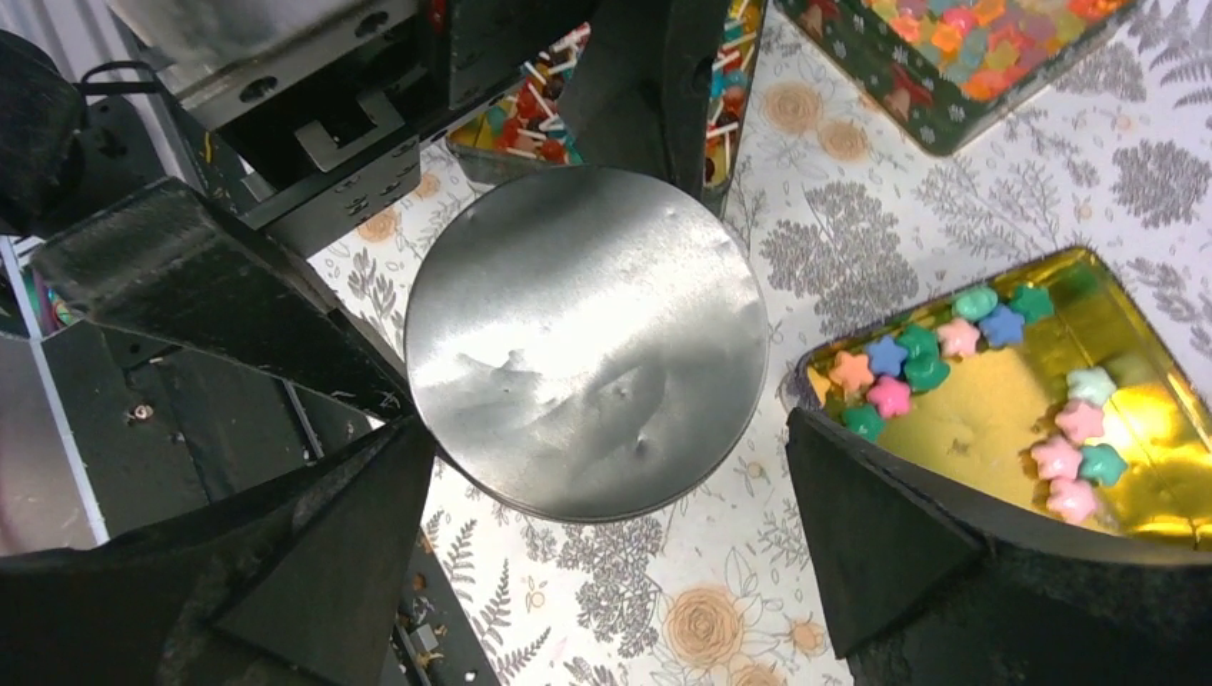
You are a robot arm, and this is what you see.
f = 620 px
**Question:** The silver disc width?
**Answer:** 3.2 in.

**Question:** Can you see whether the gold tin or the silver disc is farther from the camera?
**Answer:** The gold tin.

